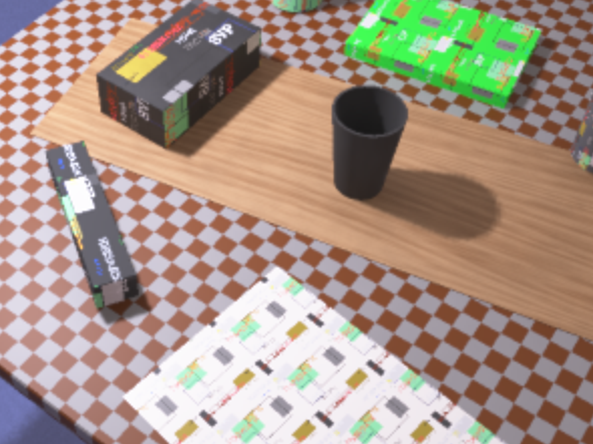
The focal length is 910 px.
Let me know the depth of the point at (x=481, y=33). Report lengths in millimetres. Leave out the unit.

1177

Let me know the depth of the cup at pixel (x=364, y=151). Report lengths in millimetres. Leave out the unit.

940

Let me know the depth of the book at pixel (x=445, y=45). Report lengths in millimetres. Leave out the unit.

1159

